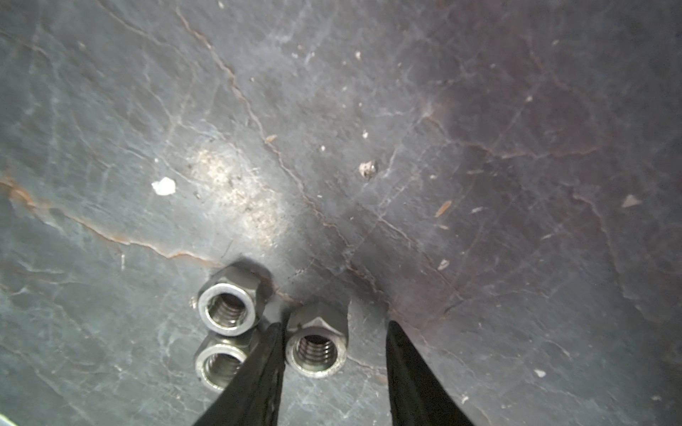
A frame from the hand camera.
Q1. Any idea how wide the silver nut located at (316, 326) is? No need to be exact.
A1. Close to 22 mm.

